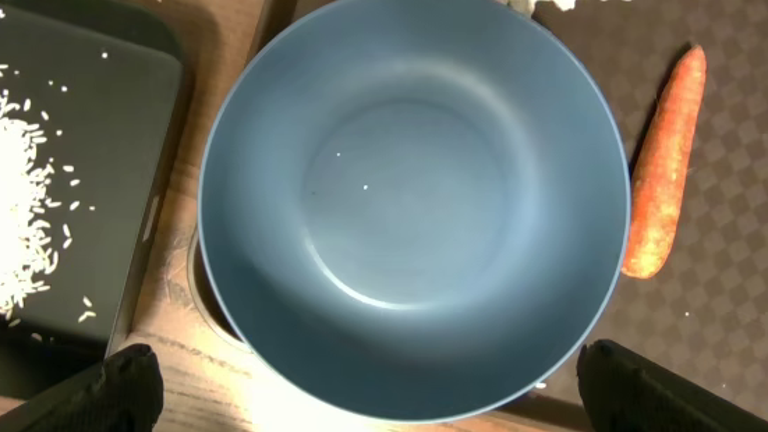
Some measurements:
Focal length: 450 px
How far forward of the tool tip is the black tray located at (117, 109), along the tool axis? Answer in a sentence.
Only counting the approach direction, the black tray located at (117, 109) is forward of the fingertip plane by 6.4 inches.
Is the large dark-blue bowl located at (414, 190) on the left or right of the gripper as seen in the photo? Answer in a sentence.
To line up with the large dark-blue bowl, the gripper must shift right.
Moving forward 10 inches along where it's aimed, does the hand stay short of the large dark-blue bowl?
no
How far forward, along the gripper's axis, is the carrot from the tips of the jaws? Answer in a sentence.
The axial distance from the jaws to the carrot is 6.3 inches.
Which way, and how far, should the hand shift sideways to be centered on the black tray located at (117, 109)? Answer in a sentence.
The sideways correction needed to align the end effector with the black tray located at (117, 109) is 5.1 inches left.
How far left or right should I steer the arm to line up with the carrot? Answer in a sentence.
The sideways correction needed to align the end effector with the carrot is 6.3 inches right.
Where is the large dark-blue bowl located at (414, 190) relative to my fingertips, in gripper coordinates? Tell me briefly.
Go 1.1 inches right, 1.2 inches down and 6.3 inches forward.
